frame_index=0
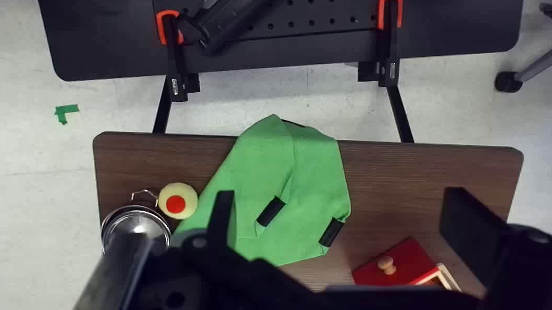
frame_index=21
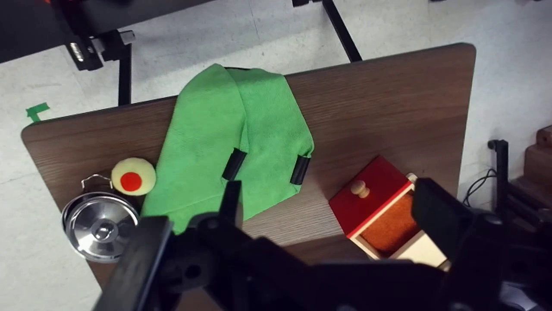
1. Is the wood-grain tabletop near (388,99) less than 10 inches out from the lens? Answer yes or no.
no
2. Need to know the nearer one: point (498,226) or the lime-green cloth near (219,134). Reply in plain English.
That's point (498,226).
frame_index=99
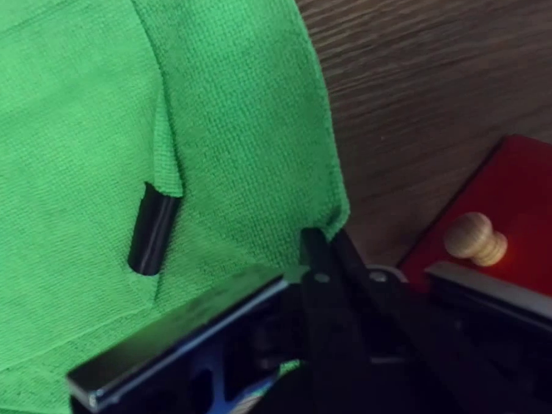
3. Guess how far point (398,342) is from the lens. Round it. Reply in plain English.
Approximately 4 inches.
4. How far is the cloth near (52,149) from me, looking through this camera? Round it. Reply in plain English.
Depth: 8 inches.
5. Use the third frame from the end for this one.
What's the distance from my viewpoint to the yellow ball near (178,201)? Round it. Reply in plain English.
Approximately 22 inches.
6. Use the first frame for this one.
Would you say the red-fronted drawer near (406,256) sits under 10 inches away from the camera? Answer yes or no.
no
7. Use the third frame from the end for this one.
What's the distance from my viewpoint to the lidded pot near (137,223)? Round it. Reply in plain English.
It's roughly 22 inches from the lens.
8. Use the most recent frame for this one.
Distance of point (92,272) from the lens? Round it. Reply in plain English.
I'd estimate 9 inches.
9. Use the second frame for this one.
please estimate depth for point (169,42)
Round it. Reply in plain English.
I'd estimate 40 inches.
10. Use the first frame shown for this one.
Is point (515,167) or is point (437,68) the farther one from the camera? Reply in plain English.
That would be point (437,68).
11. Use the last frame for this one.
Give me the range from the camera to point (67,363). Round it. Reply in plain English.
Its depth is about 9 inches.
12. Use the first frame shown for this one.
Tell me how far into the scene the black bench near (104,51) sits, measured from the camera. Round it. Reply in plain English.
It's roughly 20 inches from the lens.
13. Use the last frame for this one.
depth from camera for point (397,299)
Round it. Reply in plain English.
Maybe 4 inches.
